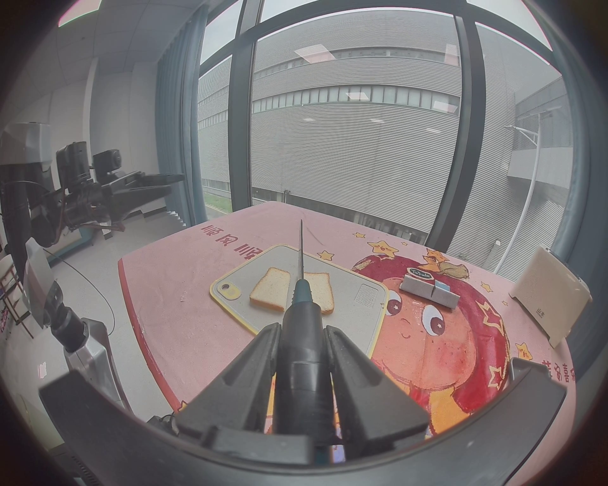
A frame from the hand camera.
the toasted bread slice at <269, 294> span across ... 5.0 centimetres
